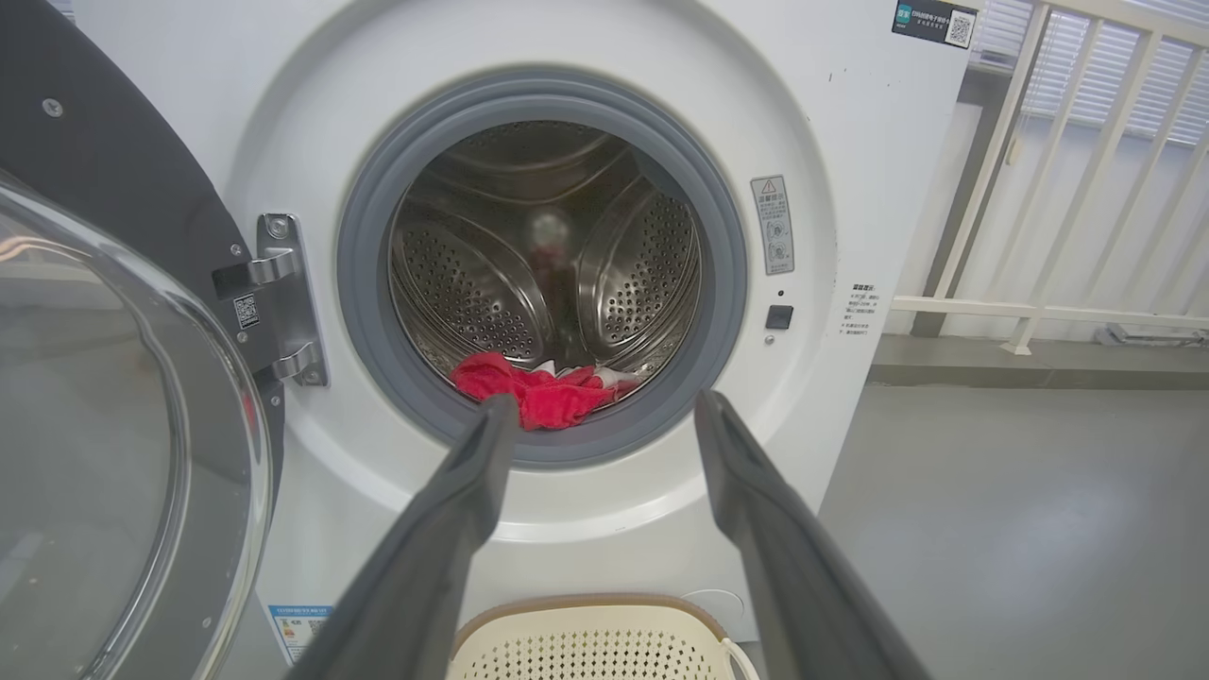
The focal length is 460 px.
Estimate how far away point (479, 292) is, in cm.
74.2
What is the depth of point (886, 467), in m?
1.02
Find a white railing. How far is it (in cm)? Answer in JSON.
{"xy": [933, 303], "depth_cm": 148.0}
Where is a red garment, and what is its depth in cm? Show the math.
Location: (555, 399)
Endpoints: (454, 382), (603, 405)
Size in pixels = sqrt((603 - 454)^2 + (405 - 382)^2) = 151 px
Real size ≈ 16.2 cm
Depth = focal length * real size / size in pixels = 460 * 16.2 / 151 = 49.4 cm
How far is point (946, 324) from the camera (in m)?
1.66
